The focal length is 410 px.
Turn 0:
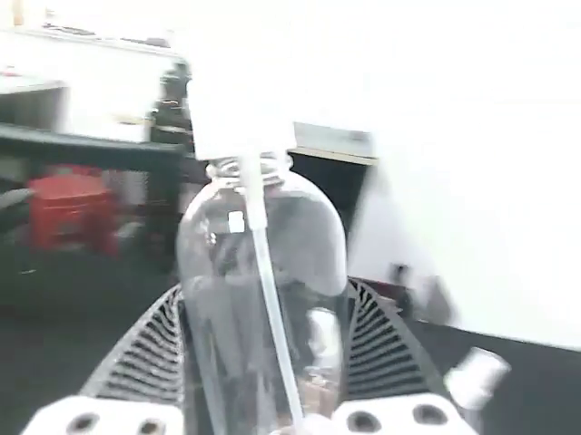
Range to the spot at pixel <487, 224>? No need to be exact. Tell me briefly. Estimated at 4 ft.
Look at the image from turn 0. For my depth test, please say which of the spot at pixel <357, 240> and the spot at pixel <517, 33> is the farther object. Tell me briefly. The spot at pixel <357, 240> lies farther out.
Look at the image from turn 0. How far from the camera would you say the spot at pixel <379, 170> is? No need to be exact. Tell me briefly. Roughly 6 ft.
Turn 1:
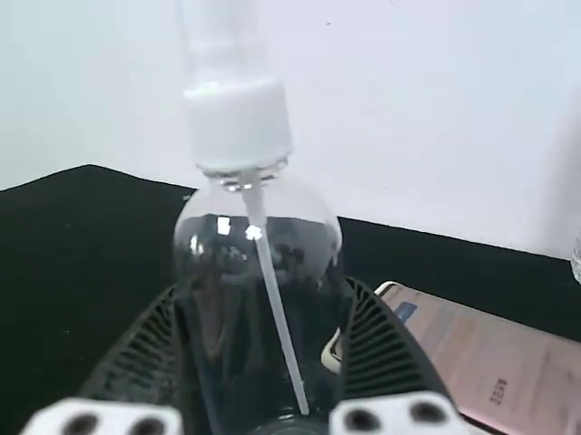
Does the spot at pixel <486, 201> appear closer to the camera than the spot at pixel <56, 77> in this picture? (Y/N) Y
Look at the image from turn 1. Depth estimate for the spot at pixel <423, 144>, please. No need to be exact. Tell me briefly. The spot at pixel <423, 144> sits about 1 ft away.
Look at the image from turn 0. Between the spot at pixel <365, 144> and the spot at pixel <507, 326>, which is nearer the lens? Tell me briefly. Should be the spot at pixel <507, 326>.
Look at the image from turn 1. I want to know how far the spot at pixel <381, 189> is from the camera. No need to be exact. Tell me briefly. The camera is 1 ft from the spot at pixel <381, 189>.
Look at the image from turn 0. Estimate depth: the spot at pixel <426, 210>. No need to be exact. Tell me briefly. Estimated at 5 ft.
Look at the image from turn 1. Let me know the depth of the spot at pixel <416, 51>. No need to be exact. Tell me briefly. 1 ft.
